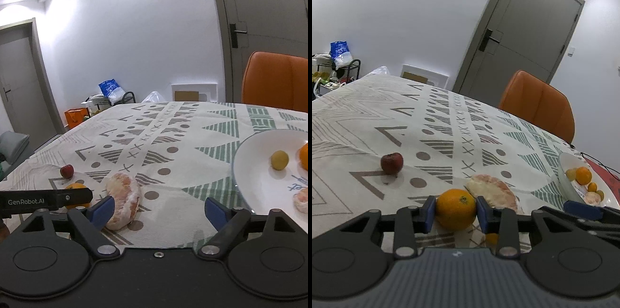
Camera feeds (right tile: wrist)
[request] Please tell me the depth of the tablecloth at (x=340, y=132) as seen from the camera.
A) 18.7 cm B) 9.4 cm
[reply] A)
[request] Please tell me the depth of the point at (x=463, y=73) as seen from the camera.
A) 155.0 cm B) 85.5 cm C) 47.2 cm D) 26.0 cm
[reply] A)
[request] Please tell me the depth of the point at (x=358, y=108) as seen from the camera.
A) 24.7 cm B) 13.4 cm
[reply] A)
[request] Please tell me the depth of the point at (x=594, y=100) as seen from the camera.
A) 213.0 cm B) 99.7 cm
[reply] B)
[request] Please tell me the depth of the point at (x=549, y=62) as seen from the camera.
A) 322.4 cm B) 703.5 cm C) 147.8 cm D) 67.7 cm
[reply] C)
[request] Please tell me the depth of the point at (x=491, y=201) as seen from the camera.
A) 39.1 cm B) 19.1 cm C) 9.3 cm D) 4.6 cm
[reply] B)
